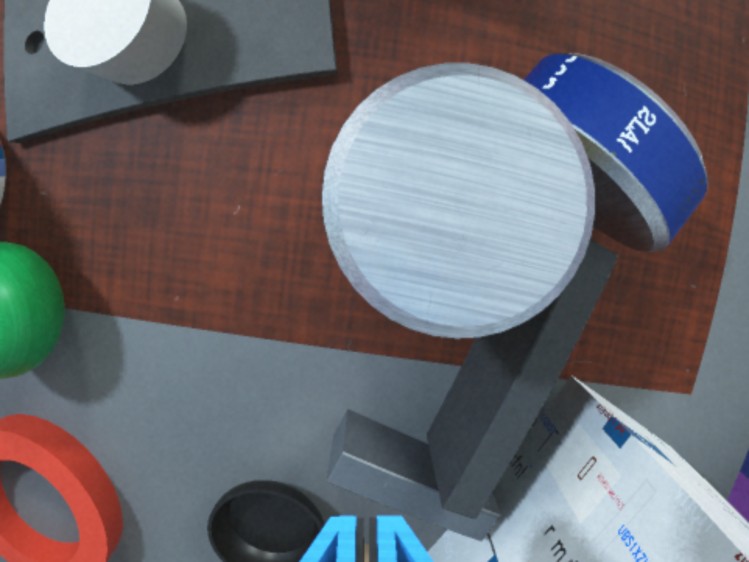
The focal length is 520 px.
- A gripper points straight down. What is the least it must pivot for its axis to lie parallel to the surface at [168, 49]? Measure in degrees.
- 0°.
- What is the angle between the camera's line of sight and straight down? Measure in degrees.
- 10°.
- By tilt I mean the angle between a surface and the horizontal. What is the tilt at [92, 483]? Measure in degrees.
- 89°.
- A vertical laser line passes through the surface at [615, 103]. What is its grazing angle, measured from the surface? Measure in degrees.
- 64°.
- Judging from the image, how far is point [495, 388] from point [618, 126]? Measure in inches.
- 4.2 in.
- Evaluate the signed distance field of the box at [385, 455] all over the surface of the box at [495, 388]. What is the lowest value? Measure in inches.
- 0.2 in.
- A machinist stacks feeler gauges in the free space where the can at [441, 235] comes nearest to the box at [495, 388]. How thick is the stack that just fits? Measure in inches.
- 0.8 in.
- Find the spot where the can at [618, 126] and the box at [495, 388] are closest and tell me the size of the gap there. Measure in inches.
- 0.5 in.
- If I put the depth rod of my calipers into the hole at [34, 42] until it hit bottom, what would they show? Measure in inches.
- 0.3 in.
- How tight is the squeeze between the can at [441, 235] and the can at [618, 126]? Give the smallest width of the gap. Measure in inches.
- 0.4 in.
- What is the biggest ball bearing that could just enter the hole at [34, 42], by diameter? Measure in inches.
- 0.5 in.
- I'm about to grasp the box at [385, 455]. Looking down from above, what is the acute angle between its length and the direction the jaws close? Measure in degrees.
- 26°.
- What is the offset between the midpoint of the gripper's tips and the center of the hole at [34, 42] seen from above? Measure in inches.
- 9.1 in.
